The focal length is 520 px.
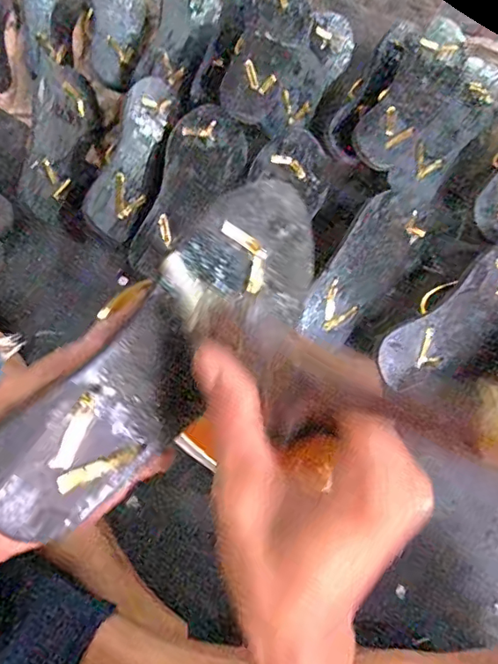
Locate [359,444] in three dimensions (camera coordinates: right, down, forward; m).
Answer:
(0.044, 0.045, 0.206)

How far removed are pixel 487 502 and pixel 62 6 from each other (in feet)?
2.941

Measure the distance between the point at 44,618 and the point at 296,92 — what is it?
0.683m

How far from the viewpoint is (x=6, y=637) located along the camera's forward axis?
1.286ft

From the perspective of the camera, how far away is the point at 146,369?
0.911 ft

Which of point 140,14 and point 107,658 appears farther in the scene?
point 140,14

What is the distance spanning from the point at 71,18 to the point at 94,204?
1.218ft

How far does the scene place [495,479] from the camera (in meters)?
0.546

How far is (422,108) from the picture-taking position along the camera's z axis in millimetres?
688

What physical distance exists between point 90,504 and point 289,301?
0.539ft

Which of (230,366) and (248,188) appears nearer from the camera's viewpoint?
(230,366)

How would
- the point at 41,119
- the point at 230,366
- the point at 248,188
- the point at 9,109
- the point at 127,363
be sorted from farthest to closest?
the point at 9,109 → the point at 41,119 → the point at 248,188 → the point at 127,363 → the point at 230,366

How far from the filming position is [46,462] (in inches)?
10.12

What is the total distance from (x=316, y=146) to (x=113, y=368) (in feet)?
1.659

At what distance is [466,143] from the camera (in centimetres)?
70.3

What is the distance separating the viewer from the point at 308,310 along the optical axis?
58.3cm

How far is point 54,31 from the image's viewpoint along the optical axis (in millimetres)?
767

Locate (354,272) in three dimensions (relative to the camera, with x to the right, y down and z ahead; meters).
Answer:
(0.123, -0.069, 0.605)

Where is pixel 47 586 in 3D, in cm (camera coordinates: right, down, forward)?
(-16.4, 20.7, 42.3)

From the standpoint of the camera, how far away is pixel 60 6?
789mm

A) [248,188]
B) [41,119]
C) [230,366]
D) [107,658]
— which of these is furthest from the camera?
[41,119]

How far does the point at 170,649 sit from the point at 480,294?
1.549 feet

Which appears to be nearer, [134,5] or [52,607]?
[52,607]
